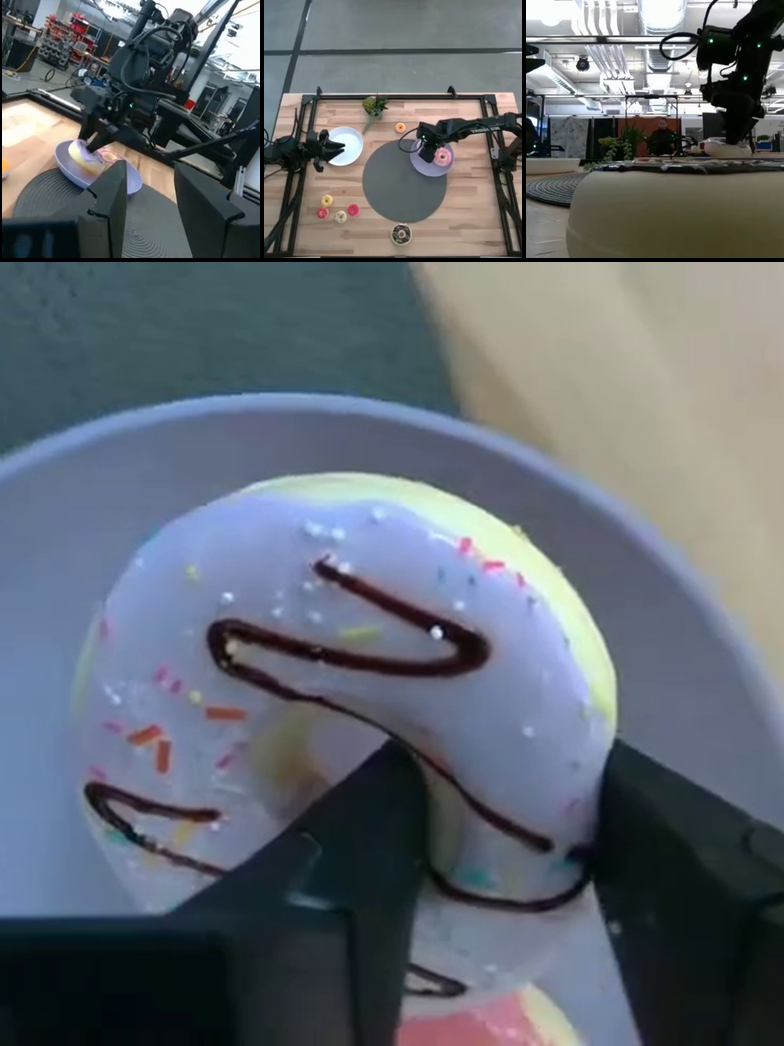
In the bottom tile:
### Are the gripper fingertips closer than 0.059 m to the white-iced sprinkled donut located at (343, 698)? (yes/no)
Yes.

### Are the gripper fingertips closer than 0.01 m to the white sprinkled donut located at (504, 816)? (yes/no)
No.

